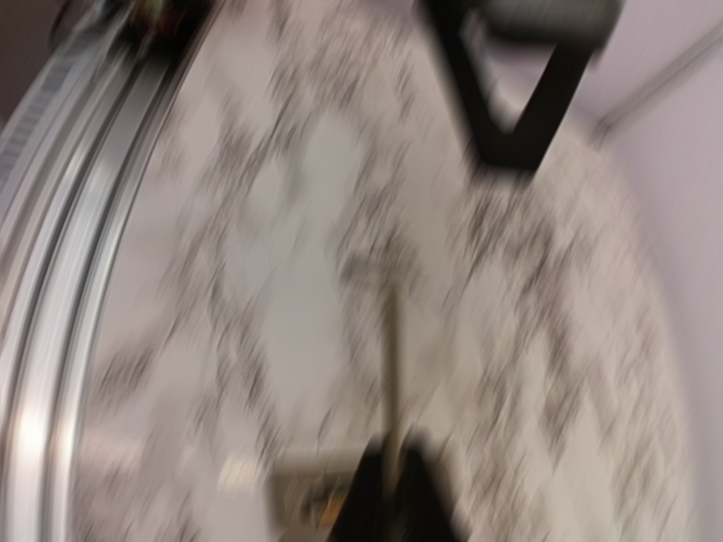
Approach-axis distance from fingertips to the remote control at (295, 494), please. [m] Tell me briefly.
Around 0.063 m forward.
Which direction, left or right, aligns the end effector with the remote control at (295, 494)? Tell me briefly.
Left, as far as I can tell.
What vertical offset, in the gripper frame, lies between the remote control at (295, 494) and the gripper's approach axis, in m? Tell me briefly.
Looks like 0.134 m down.
